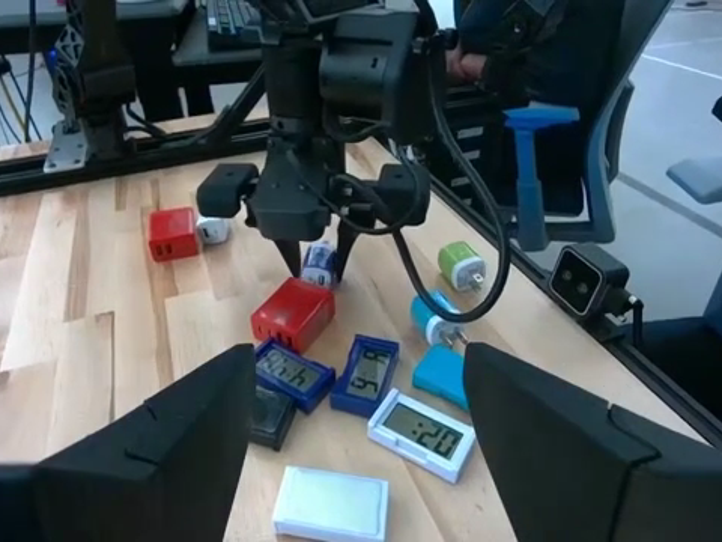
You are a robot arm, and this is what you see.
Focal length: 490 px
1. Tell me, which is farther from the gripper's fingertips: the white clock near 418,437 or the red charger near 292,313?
The red charger.
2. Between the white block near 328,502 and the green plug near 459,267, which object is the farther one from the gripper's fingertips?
The green plug.
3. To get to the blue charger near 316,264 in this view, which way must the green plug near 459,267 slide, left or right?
Left.
